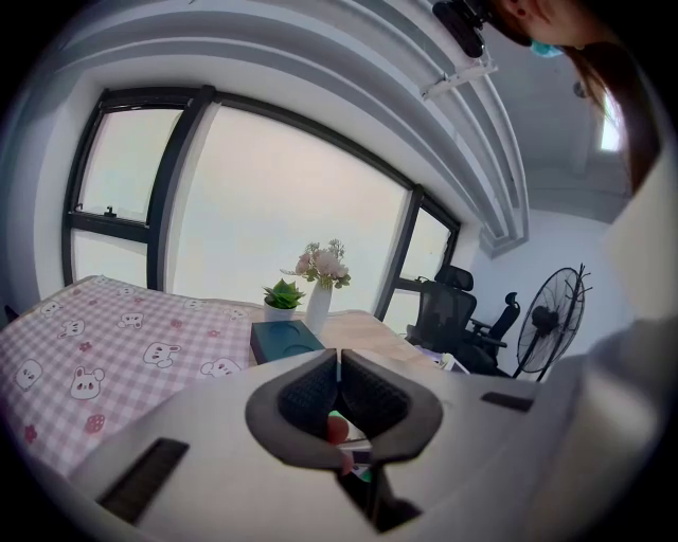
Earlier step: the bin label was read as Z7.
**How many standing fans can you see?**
One

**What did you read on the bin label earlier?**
Z7

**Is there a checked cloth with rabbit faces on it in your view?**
Yes, there is.

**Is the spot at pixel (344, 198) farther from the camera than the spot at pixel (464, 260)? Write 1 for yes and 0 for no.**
0

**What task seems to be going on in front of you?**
A hand-held gripper is being held up near a table, possibly to handle the items on it.

